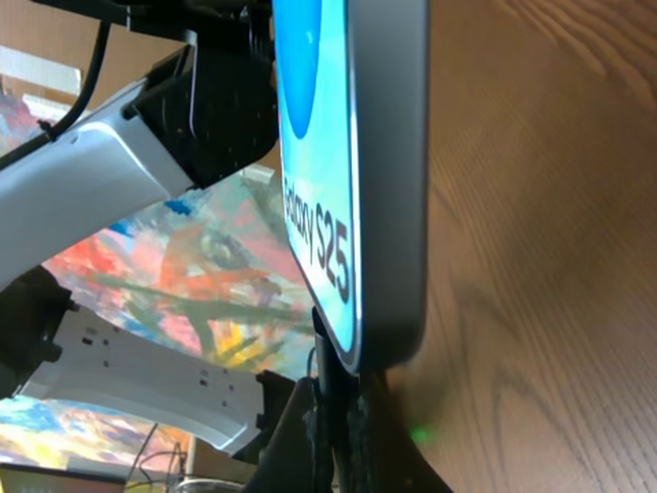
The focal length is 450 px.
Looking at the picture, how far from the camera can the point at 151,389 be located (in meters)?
0.368

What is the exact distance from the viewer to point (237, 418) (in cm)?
40.4

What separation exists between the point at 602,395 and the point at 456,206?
0.240 metres

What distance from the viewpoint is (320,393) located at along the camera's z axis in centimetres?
8.6

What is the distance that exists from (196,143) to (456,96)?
39.5cm

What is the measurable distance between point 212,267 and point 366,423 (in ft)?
3.488

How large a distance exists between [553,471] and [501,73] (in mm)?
369

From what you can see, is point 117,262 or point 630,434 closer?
point 630,434

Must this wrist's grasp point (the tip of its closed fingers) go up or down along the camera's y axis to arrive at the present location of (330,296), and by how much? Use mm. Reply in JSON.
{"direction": "up", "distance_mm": 28}

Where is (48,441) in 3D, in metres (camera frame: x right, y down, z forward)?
(-0.964, 0.672, 1.507)

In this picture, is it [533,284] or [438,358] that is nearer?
[533,284]

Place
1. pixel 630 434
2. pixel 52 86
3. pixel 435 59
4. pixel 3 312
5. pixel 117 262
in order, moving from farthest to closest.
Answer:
pixel 117 262, pixel 52 86, pixel 435 59, pixel 3 312, pixel 630 434

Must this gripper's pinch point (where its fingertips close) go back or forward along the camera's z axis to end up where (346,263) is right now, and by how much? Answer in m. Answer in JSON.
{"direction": "back", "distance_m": 0.050}

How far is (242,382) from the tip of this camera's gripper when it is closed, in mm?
352

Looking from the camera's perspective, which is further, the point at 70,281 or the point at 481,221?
the point at 70,281

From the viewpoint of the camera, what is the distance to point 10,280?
26.8 centimetres

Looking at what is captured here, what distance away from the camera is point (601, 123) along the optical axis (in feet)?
1.099

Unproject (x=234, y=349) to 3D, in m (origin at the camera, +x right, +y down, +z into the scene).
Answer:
(-0.274, 0.302, 1.298)

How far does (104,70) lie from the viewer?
743mm

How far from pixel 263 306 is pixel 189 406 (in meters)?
0.813

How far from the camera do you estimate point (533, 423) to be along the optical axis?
1.077 ft

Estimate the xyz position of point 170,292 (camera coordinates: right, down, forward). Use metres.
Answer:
(-0.405, 0.117, 1.132)

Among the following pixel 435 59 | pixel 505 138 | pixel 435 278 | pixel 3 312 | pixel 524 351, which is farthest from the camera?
pixel 435 59

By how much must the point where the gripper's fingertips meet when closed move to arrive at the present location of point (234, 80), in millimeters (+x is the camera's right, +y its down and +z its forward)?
(-44, -116, 121)

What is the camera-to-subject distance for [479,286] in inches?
16.40

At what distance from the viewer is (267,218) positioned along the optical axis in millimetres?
1017

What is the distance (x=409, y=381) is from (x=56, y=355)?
0.336m
